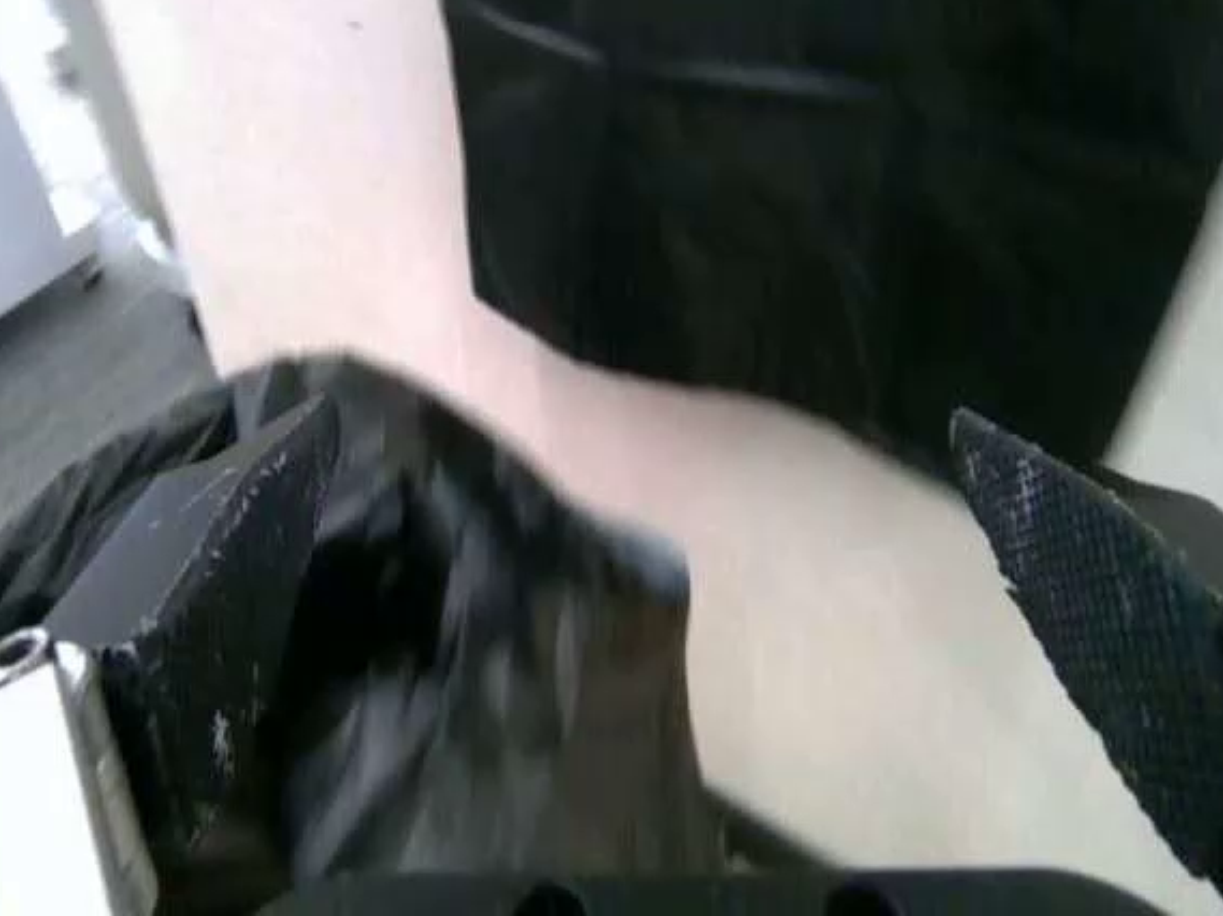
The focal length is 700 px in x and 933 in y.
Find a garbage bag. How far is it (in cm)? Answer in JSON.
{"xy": [862, 158], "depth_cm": 27.0}
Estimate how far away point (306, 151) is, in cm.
50.5
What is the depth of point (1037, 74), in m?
0.230
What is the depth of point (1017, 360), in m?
0.272
